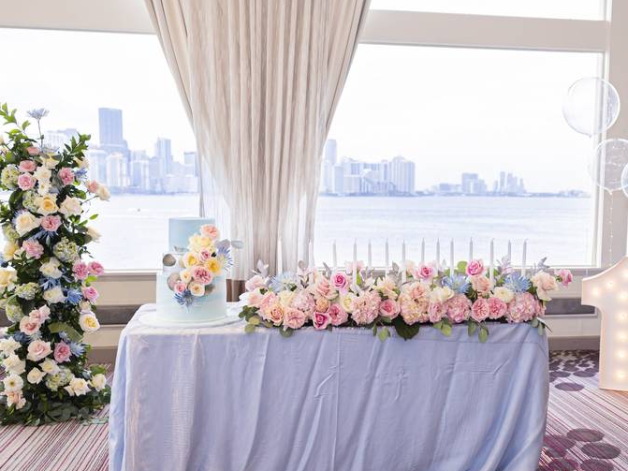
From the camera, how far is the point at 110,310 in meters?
4.91

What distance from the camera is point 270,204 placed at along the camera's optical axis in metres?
4.75

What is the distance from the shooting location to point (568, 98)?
453cm

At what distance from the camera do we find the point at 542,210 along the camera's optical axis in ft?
18.3

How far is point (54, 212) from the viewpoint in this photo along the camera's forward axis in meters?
3.59

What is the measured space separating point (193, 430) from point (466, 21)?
151 inches

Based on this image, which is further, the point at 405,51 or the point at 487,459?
the point at 405,51

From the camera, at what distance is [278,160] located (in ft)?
15.4

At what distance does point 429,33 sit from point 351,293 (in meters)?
3.06

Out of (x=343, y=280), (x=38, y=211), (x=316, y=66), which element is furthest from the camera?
(x=316, y=66)

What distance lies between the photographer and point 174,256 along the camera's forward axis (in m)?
2.70

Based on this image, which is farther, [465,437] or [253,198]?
[253,198]

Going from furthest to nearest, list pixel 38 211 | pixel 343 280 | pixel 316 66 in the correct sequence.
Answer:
1. pixel 316 66
2. pixel 38 211
3. pixel 343 280

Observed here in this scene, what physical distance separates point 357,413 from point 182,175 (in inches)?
122

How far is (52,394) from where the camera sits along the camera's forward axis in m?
3.84

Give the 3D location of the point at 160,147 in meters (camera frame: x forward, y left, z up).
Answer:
(5.20, 1.21, 0.70)

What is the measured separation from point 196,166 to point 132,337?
2.66 metres

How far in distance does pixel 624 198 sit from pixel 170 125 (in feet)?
12.3

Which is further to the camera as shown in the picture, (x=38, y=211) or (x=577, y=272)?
(x=577, y=272)

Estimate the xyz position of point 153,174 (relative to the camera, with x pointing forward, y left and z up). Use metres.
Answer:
(5.23, 1.27, 0.48)

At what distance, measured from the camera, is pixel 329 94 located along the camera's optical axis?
478cm

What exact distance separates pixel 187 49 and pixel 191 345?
2746 mm

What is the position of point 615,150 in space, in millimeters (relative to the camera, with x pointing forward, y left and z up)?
(4666, -2255, 639)
